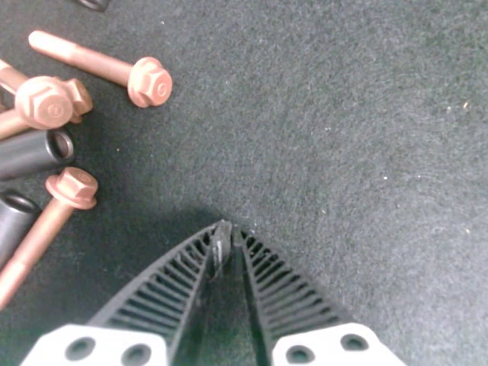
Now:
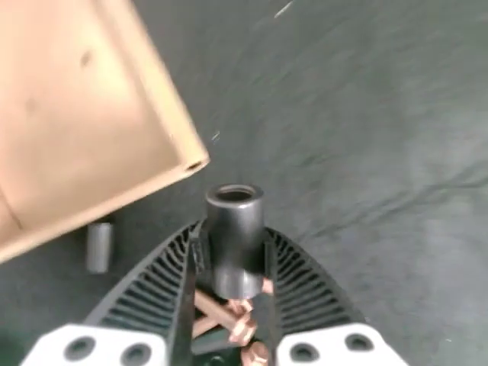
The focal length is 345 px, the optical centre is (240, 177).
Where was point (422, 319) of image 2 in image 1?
[333, 153]
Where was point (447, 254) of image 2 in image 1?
[370, 44]
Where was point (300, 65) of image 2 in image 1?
out of view
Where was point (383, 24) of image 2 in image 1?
out of view
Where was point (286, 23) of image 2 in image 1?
out of view
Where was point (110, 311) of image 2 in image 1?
on the gripper
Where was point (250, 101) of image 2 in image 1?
out of view
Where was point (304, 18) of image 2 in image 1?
out of view
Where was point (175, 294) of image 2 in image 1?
on the gripper
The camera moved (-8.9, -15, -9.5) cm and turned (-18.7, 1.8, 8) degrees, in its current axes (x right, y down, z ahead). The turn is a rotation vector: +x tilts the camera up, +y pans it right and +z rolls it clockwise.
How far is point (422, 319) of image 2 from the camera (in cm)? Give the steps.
Same point in image 1: (333, 153)
Lens distortion: small
Corrected for the turn = (333, 153) rotated by (18.7, -1.8, -8) degrees = (316, 20)
Disparity in y = 20 − 319 = -299 px
Pixels from centre = 20 − 177 = -157 px
Depth = (focal length × move down − pixels from centre × move ahead) ÷ disparity = (345 × (-15) − (-157) × (-9.5)) ÷ (-299) = (-5175 − 1491.5) ÷ (-299) = -6666.5 ÷ (-299) = 22.3 cm
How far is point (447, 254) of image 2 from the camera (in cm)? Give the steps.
Same point in image 1: (370, 44)
Lens distortion: small
Corrected for the turn = (370, 44) rotated by (18.7, -1.8, -8) degrees = (352, -129)
Disparity in y = -129 − 254 = -383 px
Pixels from centre = -129 − 177 = -306 px
Depth = (focal length × move down − pixels from centre × move ahead) ÷ disparity = (345 × (-15) − (-306) × (-9.5)) ÷ (-383) = (-5175 − 2907) ÷ (-383) = -8082 ÷ (-383) = 21.1 cm
